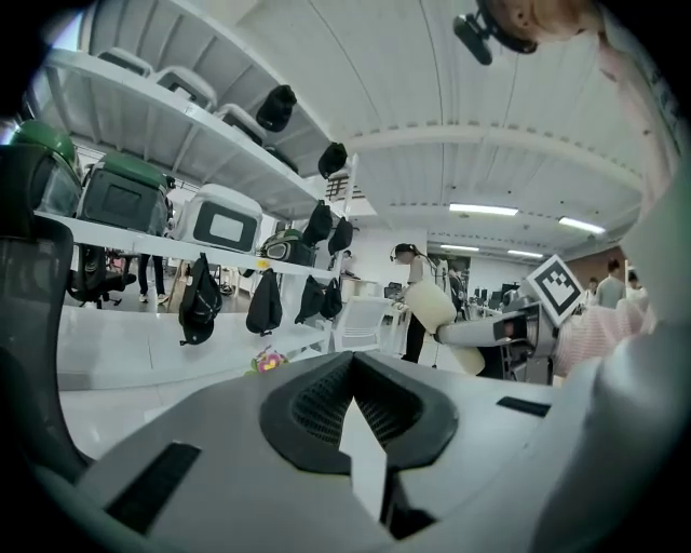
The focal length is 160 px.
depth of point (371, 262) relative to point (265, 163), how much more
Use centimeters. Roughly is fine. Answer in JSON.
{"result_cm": 425}

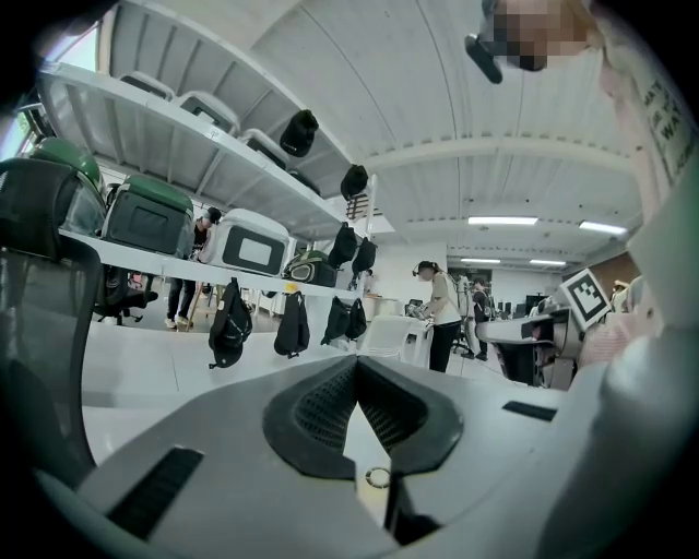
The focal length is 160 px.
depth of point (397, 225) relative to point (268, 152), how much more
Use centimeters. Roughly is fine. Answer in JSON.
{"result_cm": 310}

